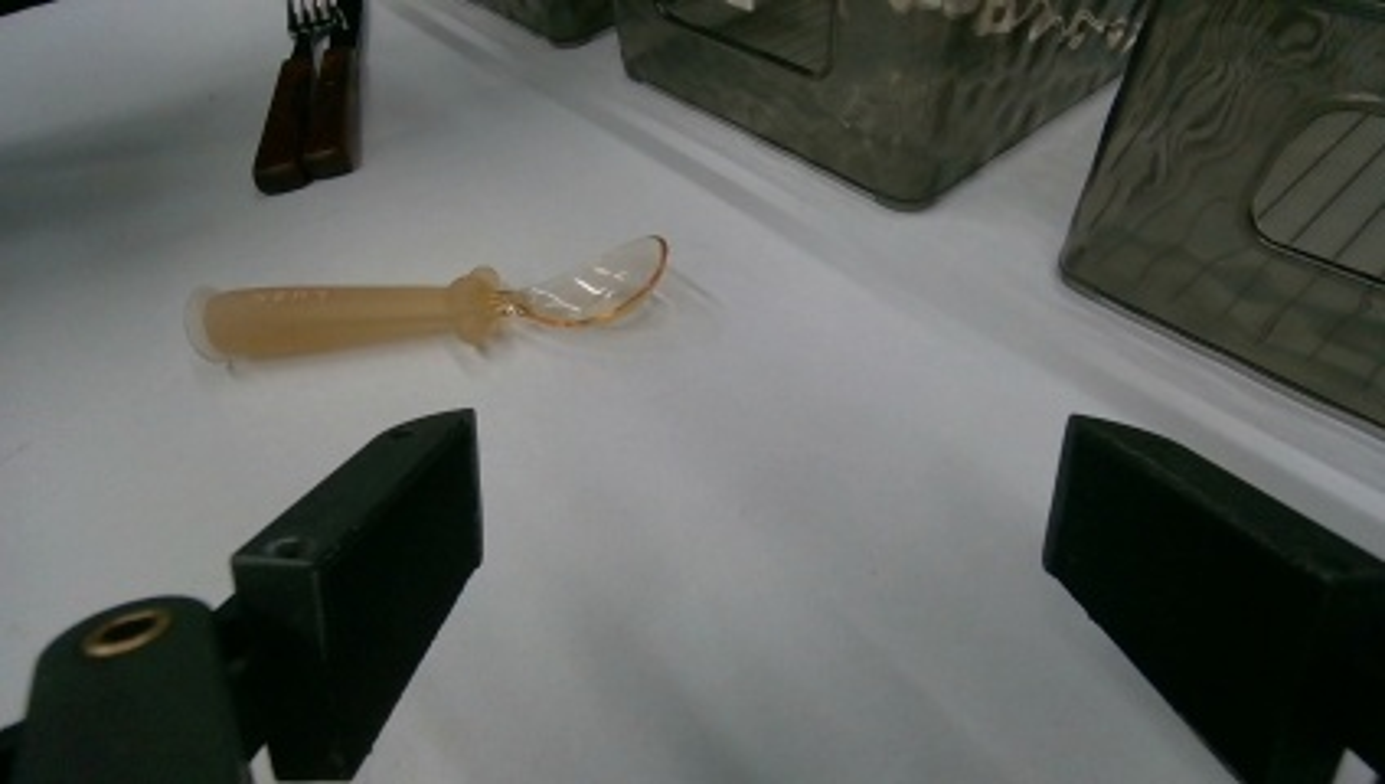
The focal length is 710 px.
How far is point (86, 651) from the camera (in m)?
0.053
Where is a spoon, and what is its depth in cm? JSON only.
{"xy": [302, 318], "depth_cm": 18.9}
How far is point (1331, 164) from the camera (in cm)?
13.2
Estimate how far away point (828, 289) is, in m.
0.196
